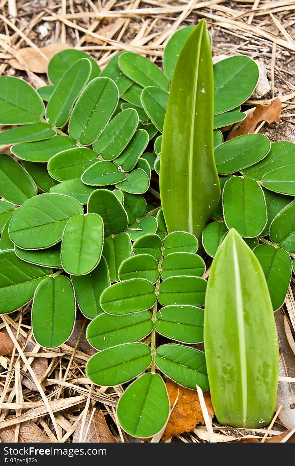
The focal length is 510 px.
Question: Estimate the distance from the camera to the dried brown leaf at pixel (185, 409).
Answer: The estimated depth of the dried brown leaf at pixel (185, 409) from the camera is 12.3 inches.

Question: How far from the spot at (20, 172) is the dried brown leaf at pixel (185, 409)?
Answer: The direct distance between the dried brown leaf at pixel (185, 409) and the spot at (20, 172) works out to 7.9 inches.

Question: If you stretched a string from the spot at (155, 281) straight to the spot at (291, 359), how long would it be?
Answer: The distance of the spot at (155, 281) from the spot at (291, 359) is about 4.0 inches.

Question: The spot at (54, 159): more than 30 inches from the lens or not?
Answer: no

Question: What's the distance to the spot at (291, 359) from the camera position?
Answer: The spot at (291, 359) has a depth from the camera of 13.1 inches.

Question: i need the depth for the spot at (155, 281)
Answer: From the viewpoint of this photo, the spot at (155, 281) is 12.8 inches away.

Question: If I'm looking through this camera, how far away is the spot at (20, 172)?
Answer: In this image, the depth of the spot at (20, 172) is roughly 14.7 inches.

